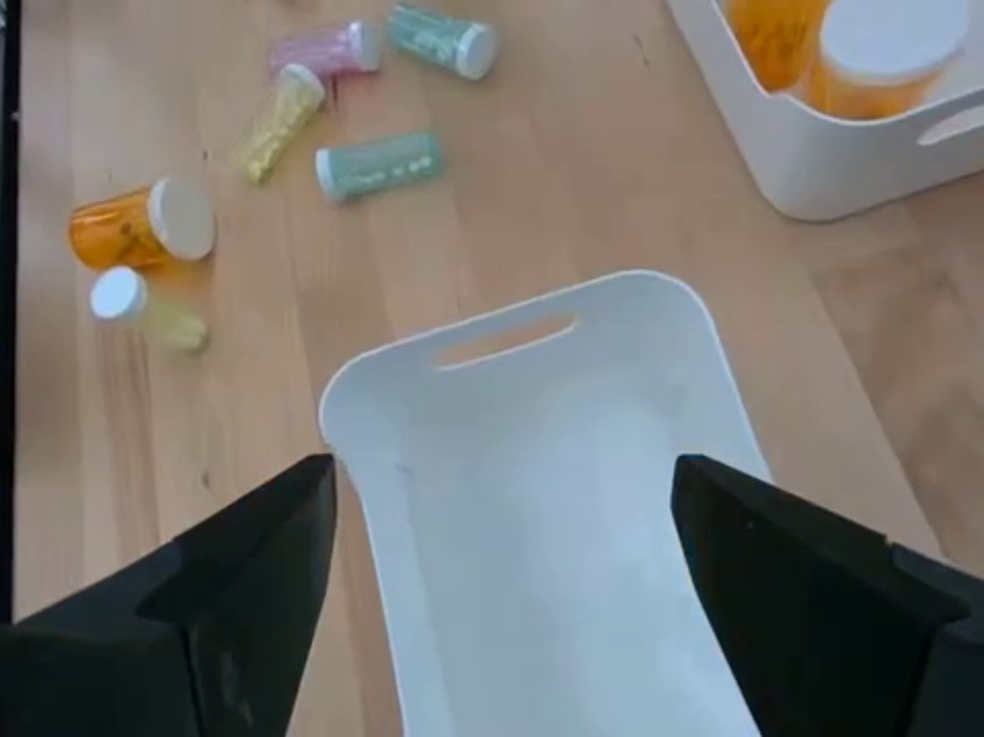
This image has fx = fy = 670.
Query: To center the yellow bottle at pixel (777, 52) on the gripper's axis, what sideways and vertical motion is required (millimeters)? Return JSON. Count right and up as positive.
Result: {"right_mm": 132, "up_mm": 82}
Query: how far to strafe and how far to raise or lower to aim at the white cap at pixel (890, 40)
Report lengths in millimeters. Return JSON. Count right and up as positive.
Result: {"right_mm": 147, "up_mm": 82}
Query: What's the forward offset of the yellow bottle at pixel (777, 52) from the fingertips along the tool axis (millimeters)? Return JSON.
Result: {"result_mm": 218}
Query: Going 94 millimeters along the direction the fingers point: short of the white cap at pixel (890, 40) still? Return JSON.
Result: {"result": true}
